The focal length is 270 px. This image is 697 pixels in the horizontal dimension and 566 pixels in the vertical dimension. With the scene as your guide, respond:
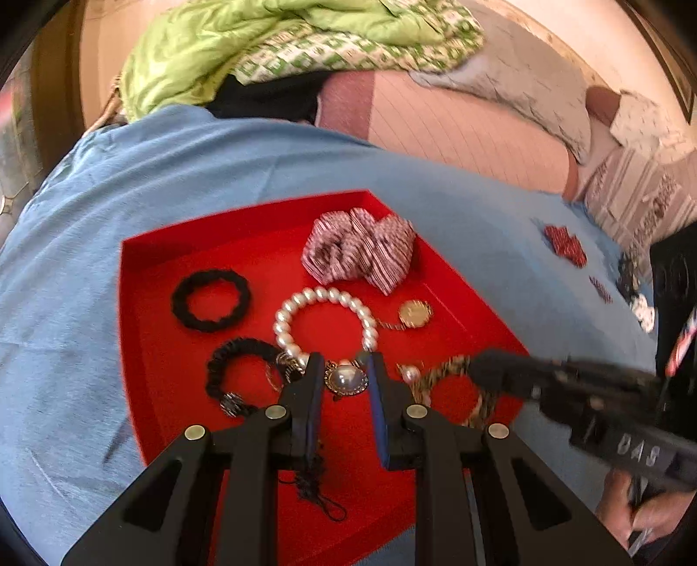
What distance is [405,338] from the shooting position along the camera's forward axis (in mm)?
192

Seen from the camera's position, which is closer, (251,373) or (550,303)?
(251,373)

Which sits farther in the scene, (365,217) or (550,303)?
(550,303)

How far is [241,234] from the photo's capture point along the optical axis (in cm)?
21.6

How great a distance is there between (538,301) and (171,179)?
0.47 m

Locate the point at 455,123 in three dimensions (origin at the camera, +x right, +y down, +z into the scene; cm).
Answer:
(24.4, -37.5, 47.9)

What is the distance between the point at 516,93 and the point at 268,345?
2.460 ft

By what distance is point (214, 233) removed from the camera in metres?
0.20

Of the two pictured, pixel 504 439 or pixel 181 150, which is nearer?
pixel 504 439

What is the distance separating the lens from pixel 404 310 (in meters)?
0.20

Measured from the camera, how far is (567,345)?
223mm

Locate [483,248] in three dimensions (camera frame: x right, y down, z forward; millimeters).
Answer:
(172, -54, 304)

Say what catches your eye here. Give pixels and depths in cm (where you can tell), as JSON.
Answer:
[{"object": "round pendant", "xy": [346, 379], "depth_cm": 11.9}, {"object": "pearl bracelet", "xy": [324, 320]}, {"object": "striped scrunchie", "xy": [360, 248], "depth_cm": 20.3}, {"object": "green quilt", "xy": [269, 48]}, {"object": "red tray", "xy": [148, 331], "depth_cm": 14.6}, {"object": "blue cloth", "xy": [479, 204], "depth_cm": 39.3}]

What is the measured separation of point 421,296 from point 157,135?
51.6cm

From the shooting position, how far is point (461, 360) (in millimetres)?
177

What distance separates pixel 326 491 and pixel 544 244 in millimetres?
472

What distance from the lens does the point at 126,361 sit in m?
0.10

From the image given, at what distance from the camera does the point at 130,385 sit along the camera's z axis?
0.321 feet
